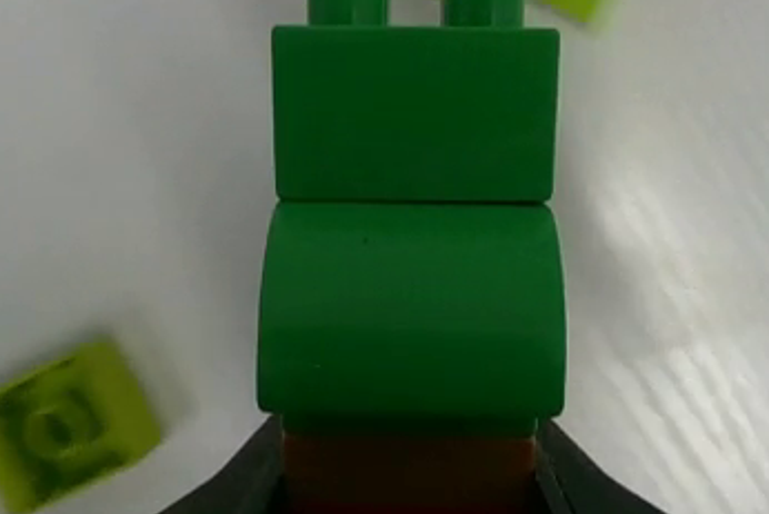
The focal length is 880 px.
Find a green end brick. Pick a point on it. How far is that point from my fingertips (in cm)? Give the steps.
Where the fingertips would meet: pixel (408, 427), depth ≈ 14.9 cm
Green end brick: pixel (76, 421), depth ≈ 21.8 cm
Forward = object depth - fingertip depth = 21.8 - 14.9 = 6.9 cm
Right of the fingertips ≈ -8.4 cm
Down from the fingertips ≈ 0.9 cm
Straight-line distance = sqrt(forward^2 + right^2 + down^2) = sqrt(6.9^2 + (-8.4)^2 + 0.9^2) = 10.9 cm
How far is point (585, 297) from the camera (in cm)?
22.1
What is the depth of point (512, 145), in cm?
9.7
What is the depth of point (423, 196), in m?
0.10
